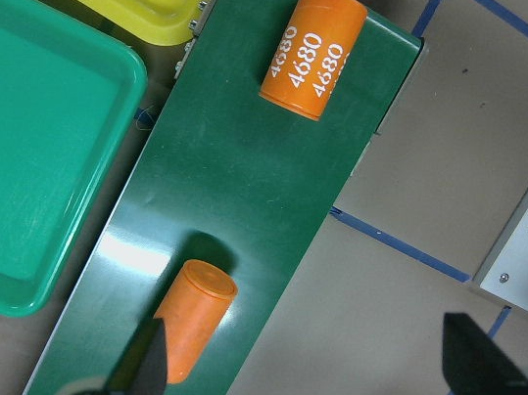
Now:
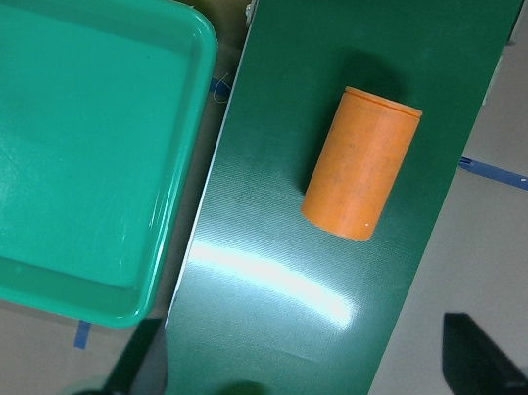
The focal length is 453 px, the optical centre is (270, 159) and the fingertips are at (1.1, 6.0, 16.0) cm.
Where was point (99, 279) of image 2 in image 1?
out of view
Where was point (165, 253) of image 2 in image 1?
[68, 253]
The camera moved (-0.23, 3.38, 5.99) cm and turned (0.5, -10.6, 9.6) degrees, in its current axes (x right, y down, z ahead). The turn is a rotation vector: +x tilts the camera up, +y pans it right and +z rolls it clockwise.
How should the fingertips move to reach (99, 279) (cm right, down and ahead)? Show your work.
In image 1: out of view, so can't triangulate
Estimated depth: about 37.3 cm
Right of the camera = (x - centre x) * depth / focal length = (99 - 270) * 37.3 / 453 = -14.1 cm
Down from the camera = (y - centre y) * depth / focal length = (279 - 159) * 37.3 / 453 = 9.9 cm
From the fingertips = (right, down, depth) - fingertips = (-14.1, 9.9, 37.3) - (1.1, 6.0, 16.0) = (-15.2, 3.9, 21.3) cm
Between the fingers? no
